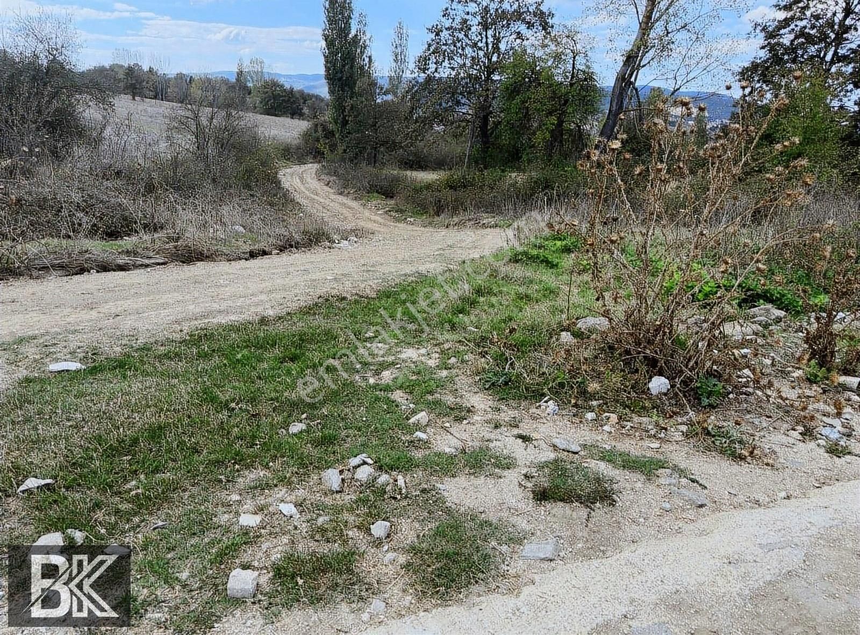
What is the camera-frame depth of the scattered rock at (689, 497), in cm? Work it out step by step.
Opposite edges: (672, 487), (707, 505)
Actual size across the view ≈ 21.4 cm
Size in the image = √((707 - 672)² + (505 - 487)²) = 39 px
Focal length ≈ 500 px
Distance from the camera = focal length × actual size / size in the image = 500 × 21.4 / 39 = 274.4 cm
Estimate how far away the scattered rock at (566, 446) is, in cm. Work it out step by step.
Opposite edges: (551, 441), (581, 450)
Actual size across the view ≈ 20.3 cm
Size in the image = √((581 - 551)² + (450 - 441)²) = 31 px
Distance from the camera = focal length × actual size / size in the image = 500 × 20.3 / 31 = 327.4 cm
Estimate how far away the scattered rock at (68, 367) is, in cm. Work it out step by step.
Opposite edges: (48, 368), (84, 365)
Actual size across the view ≈ 29.1 cm
Size in the image = √((84 - 48)² + (368 - 365)²) = 36 px
Distance from the camera = focal length × actual size / size in the image = 500 × 29.1 / 36 = 404.2 cm
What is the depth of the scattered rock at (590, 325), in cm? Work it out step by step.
Opposite edges: (576, 324), (609, 325)
Actual size across the view ≈ 33.2 cm
Size in the image = √((609 - 576)² + (325 - 324)²) = 33 px
Distance from the camera = focal length × actual size / size in the image = 500 × 33.2 / 33 = 503.0 cm
